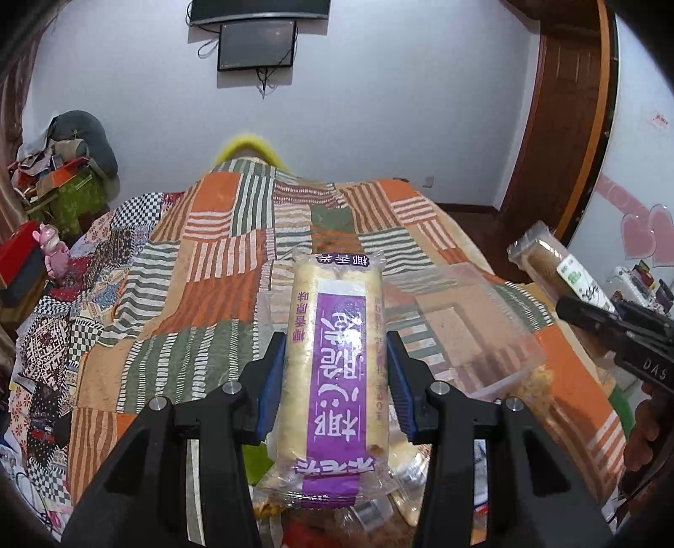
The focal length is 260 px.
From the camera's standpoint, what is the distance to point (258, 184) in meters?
0.678

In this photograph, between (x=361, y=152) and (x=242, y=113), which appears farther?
(x=361, y=152)

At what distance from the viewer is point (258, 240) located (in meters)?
0.513

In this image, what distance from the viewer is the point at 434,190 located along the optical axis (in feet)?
6.028

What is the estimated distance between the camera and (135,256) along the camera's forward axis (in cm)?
66.9

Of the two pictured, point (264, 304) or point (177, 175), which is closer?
point (264, 304)

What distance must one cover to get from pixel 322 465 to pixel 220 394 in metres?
0.042

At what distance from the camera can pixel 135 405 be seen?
206 mm

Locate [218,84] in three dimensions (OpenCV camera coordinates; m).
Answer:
(-0.637, -0.997, 0.995)

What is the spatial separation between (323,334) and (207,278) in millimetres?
428

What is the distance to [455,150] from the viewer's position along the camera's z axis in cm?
162.7

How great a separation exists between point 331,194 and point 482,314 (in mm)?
558

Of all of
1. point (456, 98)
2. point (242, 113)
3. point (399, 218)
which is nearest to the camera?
point (399, 218)

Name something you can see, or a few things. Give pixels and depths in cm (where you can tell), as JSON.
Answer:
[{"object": "purple label", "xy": [337, 367], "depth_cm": 9.5}, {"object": "clear plastic box", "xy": [464, 325]}, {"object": "bed", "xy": [202, 295]}]

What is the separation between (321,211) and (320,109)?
1.023 m

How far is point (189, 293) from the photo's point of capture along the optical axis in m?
0.427

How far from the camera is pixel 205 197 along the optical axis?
59.3cm

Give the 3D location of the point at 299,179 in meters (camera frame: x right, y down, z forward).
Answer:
(-0.129, -0.307, 0.809)
